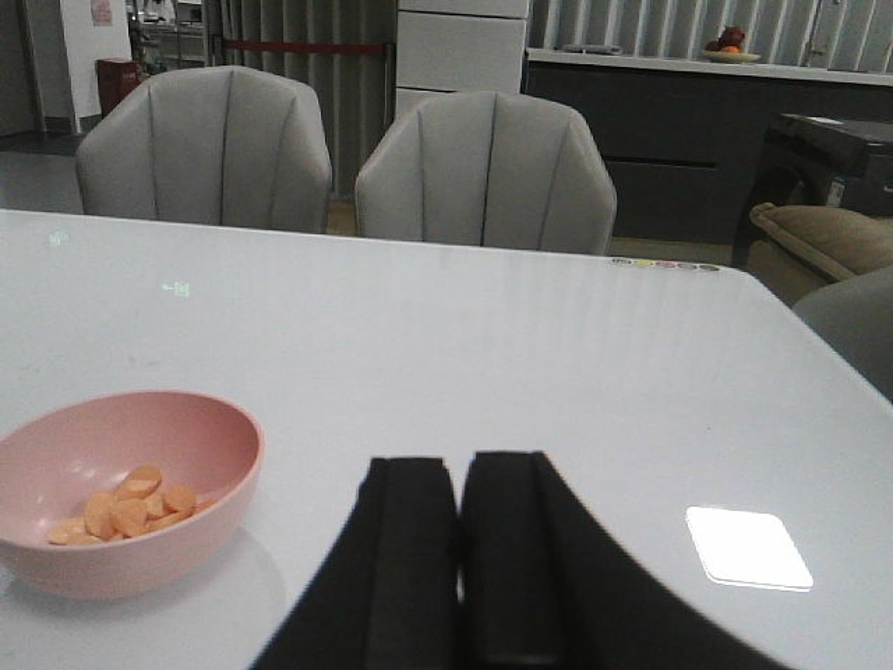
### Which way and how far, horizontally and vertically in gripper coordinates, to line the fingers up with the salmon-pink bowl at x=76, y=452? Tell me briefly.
The gripper should go 20cm to the left and 13cm down.

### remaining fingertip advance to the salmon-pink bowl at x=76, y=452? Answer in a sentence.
Along the tool axis, the salmon-pink bowl at x=76, y=452 sits beyond the tool tip by 22cm.

